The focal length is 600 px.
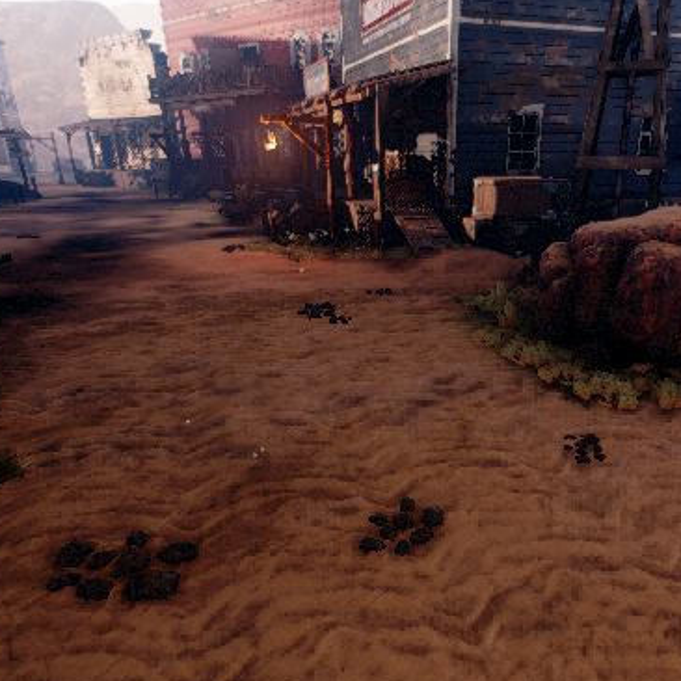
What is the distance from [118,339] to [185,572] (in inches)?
221

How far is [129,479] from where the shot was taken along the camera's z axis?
490 centimetres

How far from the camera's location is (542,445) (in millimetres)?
5037

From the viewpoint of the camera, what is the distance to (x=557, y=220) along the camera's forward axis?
44.3 ft

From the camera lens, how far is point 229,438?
555cm

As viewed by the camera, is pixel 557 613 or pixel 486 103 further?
pixel 486 103

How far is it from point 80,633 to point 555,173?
50.8ft

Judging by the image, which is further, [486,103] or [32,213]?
[32,213]

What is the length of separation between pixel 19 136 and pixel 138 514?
39.0 m

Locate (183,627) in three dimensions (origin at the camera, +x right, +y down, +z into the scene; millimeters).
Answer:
(-852, 1593, 3260)

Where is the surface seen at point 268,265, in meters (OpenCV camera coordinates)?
(-1.50, -1.60, 13.94)

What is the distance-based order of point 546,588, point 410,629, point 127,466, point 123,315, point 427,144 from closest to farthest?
point 410,629, point 546,588, point 127,466, point 123,315, point 427,144

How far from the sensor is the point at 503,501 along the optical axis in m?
4.19

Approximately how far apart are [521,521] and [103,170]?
45.7 m

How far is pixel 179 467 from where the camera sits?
16.6ft

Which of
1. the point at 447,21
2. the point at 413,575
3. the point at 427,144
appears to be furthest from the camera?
the point at 427,144

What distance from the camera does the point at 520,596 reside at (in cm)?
325

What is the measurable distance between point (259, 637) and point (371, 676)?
665mm

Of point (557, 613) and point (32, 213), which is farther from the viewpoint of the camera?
point (32, 213)

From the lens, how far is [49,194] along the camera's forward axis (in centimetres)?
3715

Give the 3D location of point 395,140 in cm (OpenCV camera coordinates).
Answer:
(181, -600, 1894)

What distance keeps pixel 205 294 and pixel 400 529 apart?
319 inches

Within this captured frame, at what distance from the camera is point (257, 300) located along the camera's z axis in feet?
35.1
